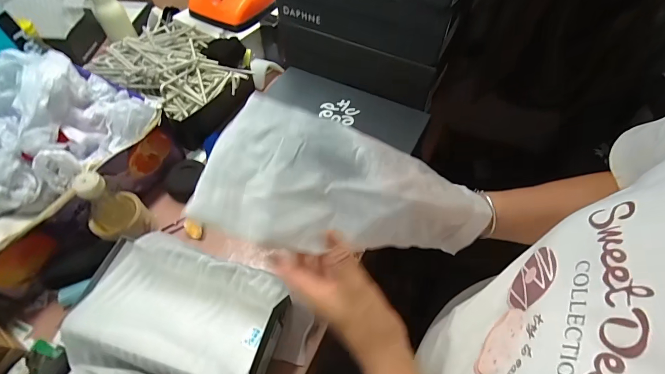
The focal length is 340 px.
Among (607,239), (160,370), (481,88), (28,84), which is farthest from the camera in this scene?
(481,88)

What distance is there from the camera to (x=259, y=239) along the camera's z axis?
13.61 inches

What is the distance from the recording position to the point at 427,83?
575 millimetres

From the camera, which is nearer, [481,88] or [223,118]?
[223,118]

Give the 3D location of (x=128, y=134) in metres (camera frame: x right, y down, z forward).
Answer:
(-0.395, -0.102, 0.663)

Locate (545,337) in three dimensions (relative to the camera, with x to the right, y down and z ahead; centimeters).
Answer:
(14.0, 9.9, 22.5)

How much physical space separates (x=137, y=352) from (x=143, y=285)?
10.5cm

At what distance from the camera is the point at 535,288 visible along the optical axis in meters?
0.259

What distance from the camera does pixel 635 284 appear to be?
0.200 m

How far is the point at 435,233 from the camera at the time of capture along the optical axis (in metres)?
0.376

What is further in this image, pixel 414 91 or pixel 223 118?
pixel 223 118

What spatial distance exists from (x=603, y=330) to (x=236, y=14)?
95.2 centimetres

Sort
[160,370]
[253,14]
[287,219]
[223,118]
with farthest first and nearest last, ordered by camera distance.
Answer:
[253,14]
[223,118]
[160,370]
[287,219]

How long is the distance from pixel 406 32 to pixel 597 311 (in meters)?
0.434

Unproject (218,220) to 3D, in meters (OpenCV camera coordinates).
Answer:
(-0.112, 0.033, 0.335)

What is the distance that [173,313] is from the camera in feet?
1.723

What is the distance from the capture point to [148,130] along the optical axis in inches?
25.28

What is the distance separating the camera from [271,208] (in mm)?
352

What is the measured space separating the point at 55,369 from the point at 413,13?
2.451 feet

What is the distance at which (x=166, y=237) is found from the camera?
0.568 meters

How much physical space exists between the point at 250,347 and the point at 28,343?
1.206 feet

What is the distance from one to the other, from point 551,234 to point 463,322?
0.378ft

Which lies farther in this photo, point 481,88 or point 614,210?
point 481,88
